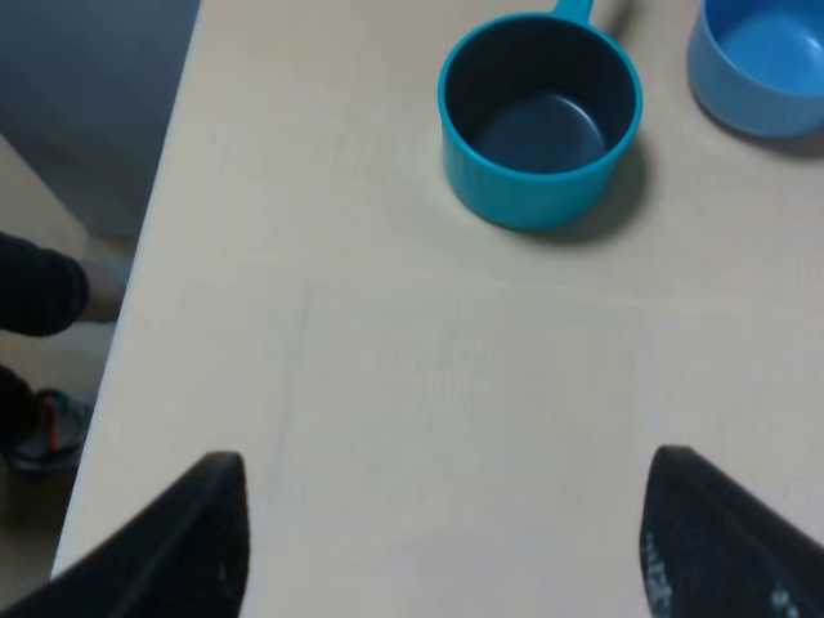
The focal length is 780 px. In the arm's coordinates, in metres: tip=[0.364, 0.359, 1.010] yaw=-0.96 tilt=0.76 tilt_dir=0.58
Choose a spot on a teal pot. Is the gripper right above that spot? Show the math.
Teal pot: at (540, 119)
Spot straight below the gripper: (411, 573)
Error right in the image ≈ 0.082 m
Error up in the image ≈ 0.267 m
Image right, in the arm's axes = (cos(yaw), sin(yaw)) = (cos(-0.96), sin(-0.96)) = (0.574, -0.819)
Image up, in the arm's axes = (-sin(yaw), cos(yaw)) = (0.819, 0.574)
Move = error right × image right + error up × image up = 0.082 × (0.574, -0.819) + 0.267 × (0.819, 0.574) = (0.266, 0.086) m
Goal = tip + move = (0.364, 0.359) + (0.266, 0.086) = (0.630, 0.445) m
Length of the move = √(0.266² + 0.086²) = 0.280 m
Lined up (within 0.02 m)? 0.280 ≥ 0.02, so no
